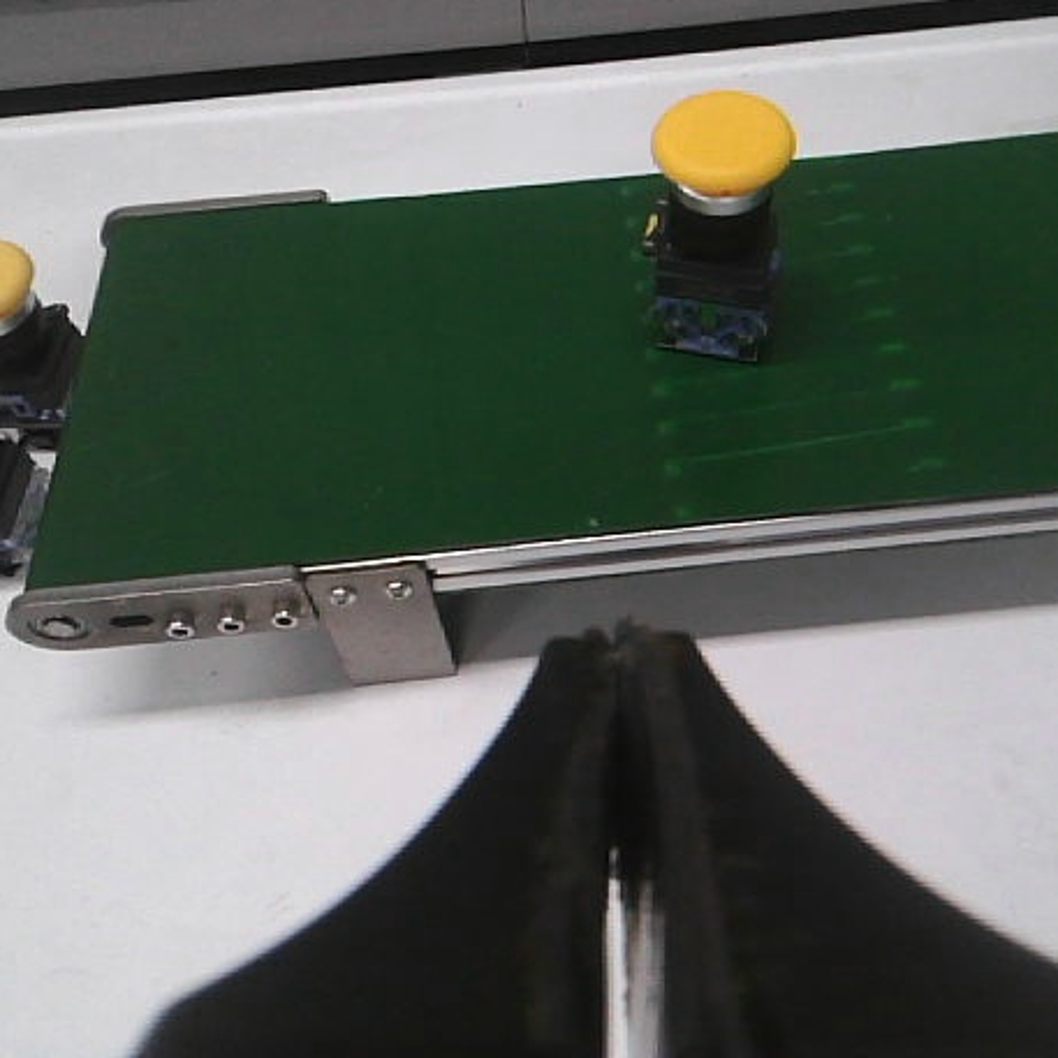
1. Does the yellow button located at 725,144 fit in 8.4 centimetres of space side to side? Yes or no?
Yes
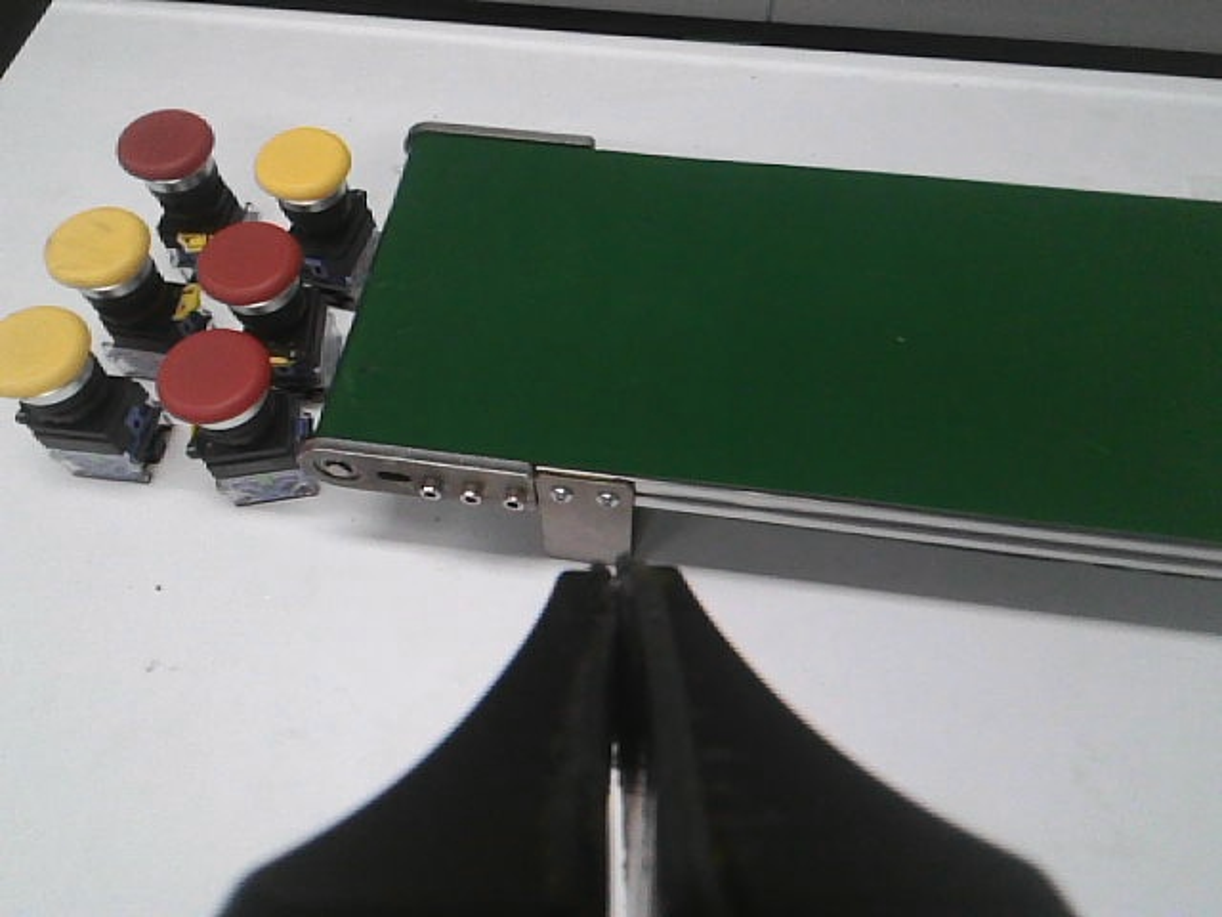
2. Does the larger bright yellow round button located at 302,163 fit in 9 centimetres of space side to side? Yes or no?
Yes
